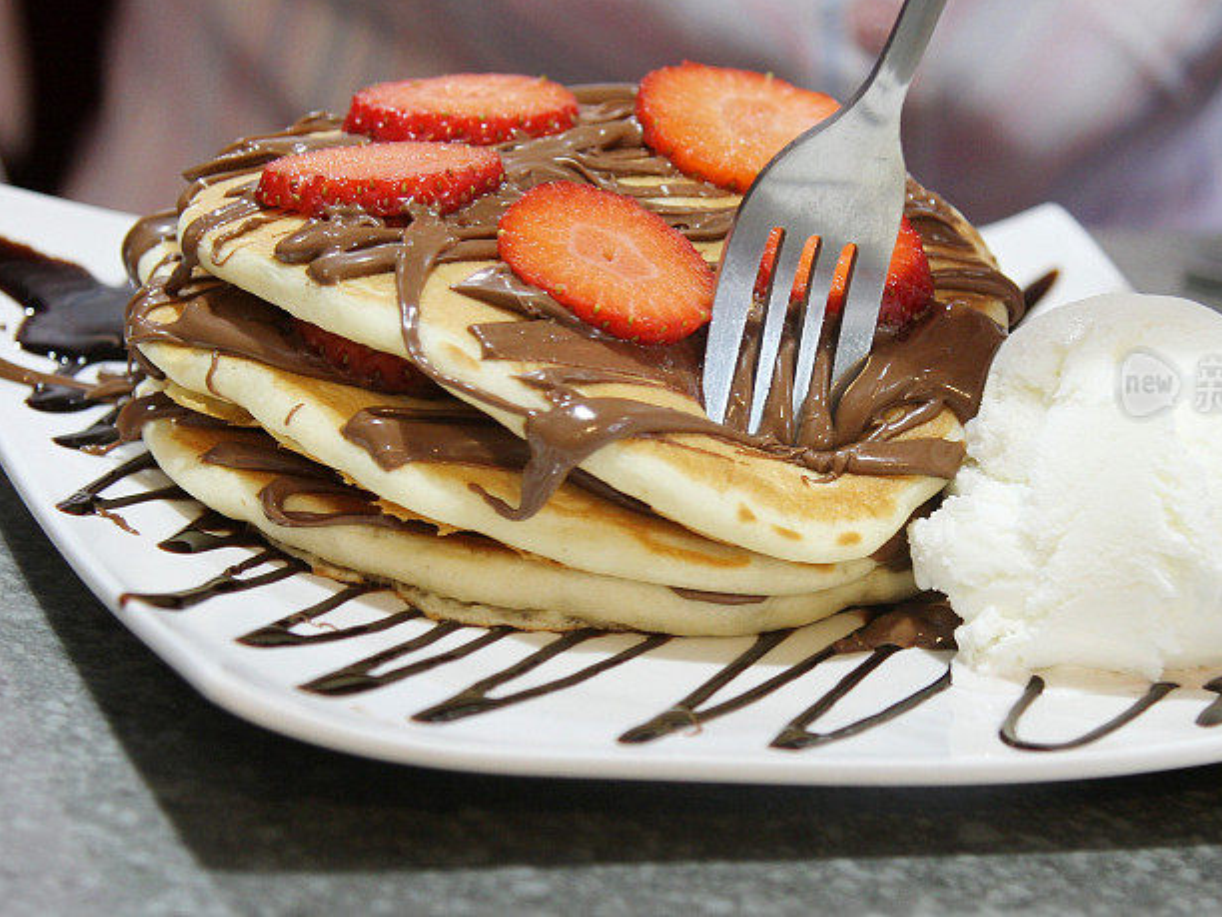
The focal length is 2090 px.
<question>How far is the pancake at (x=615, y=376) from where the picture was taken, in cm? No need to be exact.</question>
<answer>The camera is 29 centimetres from the pancake at (x=615, y=376).</answer>
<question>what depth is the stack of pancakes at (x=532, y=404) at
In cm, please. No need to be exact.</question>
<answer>It's 29 centimetres away.</answer>
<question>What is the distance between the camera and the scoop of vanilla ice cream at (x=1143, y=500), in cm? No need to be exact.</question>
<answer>Depth: 30 centimetres.</answer>
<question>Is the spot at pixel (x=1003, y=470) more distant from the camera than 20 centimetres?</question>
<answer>Yes</answer>
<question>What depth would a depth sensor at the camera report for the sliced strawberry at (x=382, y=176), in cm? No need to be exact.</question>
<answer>Depth: 31 centimetres.</answer>
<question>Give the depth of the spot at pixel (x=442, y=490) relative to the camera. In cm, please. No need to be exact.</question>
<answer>Its depth is about 29 centimetres.</answer>
